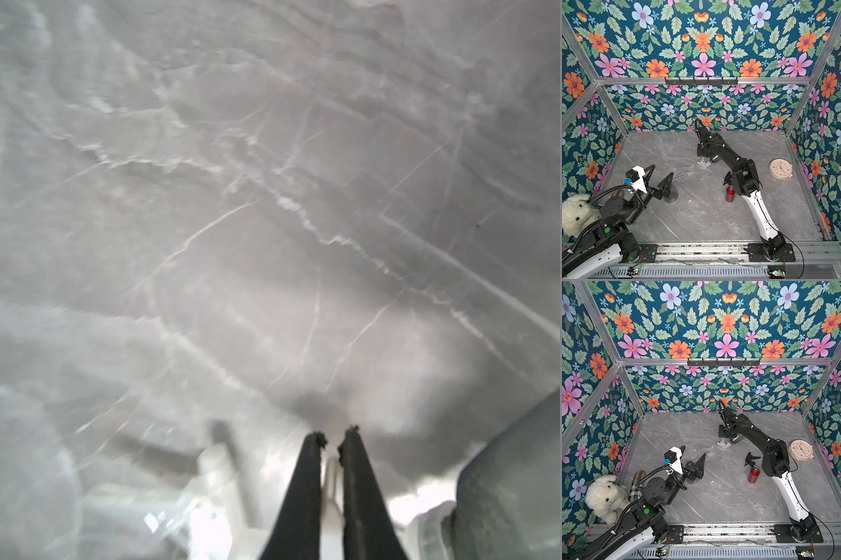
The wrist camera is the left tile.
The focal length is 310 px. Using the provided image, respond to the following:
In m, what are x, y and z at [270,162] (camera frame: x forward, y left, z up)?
(0.150, 0.003, 0.052)

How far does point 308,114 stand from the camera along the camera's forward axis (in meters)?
0.142

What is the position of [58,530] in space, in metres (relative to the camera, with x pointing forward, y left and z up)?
(0.216, 0.133, -0.142)

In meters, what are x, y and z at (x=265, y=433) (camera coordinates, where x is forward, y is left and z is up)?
(0.161, 0.006, -0.072)

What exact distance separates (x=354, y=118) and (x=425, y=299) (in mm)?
81

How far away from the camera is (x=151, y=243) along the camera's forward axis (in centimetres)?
17.7

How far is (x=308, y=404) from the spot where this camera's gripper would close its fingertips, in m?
0.057

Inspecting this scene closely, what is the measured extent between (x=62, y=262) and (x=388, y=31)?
0.667 ft

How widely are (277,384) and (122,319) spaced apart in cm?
9.5

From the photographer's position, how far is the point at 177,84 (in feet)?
0.539

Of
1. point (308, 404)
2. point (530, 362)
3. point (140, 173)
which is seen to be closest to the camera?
point (530, 362)

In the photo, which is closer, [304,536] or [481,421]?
[304,536]

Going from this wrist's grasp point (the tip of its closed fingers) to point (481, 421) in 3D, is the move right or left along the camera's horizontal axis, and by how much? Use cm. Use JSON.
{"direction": "right", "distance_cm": 7.2}

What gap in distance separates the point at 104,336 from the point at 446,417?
18.3 cm

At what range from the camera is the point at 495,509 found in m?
0.121

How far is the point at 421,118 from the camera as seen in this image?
0.409 ft

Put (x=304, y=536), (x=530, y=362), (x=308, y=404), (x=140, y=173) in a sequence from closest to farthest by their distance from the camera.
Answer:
(x=304, y=536)
(x=530, y=362)
(x=308, y=404)
(x=140, y=173)

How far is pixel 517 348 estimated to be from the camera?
118 mm

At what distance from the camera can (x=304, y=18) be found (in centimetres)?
13.9

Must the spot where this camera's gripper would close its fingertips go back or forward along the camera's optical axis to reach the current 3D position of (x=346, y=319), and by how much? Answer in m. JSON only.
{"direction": "forward", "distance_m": 0.047}

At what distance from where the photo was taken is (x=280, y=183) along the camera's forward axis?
0.488 ft

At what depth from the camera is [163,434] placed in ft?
0.601

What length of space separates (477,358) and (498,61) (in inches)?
4.48

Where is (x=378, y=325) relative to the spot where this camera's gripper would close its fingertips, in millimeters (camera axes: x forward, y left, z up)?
(42, -31, 30)

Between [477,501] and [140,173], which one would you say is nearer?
[477,501]

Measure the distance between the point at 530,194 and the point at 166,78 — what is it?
177 millimetres
